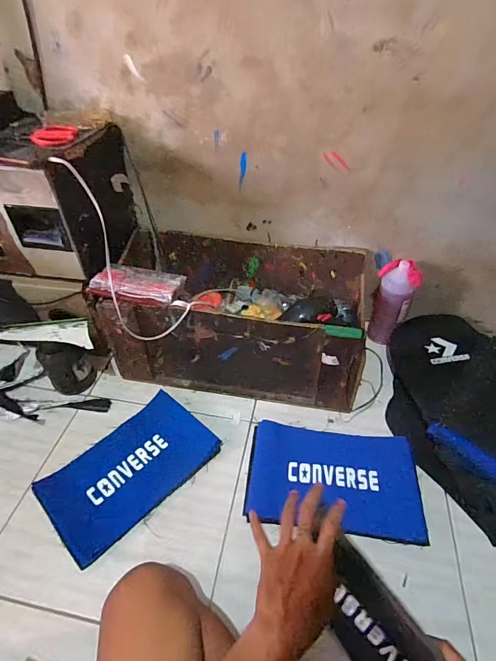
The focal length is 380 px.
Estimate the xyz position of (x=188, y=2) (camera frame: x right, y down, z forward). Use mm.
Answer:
(-117, -648, 746)

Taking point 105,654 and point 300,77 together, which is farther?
point 300,77

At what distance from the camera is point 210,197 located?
3.177 feet

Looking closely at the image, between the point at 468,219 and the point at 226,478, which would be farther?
the point at 468,219

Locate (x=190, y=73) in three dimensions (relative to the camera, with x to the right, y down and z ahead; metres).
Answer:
(-0.125, -0.554, 0.812)

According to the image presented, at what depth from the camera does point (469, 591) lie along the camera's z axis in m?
0.614

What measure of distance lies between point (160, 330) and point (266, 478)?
380 mm

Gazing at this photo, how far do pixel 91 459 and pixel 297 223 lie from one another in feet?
2.352

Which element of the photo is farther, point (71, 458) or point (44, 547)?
point (71, 458)

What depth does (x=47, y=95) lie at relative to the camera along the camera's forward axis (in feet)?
2.861

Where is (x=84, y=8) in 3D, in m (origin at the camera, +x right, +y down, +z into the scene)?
(-0.333, -0.657, 0.769)

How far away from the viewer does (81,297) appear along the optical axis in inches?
35.05

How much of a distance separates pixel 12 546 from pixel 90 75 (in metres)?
0.974

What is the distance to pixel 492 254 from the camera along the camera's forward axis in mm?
1005

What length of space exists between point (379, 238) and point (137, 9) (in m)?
0.713

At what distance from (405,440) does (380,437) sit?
0.050 metres

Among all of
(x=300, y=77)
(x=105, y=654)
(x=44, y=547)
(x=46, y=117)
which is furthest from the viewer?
(x=46, y=117)

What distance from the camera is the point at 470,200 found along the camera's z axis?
3.242 ft

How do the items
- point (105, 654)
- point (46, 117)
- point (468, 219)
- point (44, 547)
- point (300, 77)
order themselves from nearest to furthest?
point (105, 654)
point (44, 547)
point (300, 77)
point (46, 117)
point (468, 219)

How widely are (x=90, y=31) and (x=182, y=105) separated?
0.227 meters

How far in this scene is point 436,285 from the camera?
44.93 inches

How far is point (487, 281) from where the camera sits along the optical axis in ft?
3.364

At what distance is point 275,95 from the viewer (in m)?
0.820
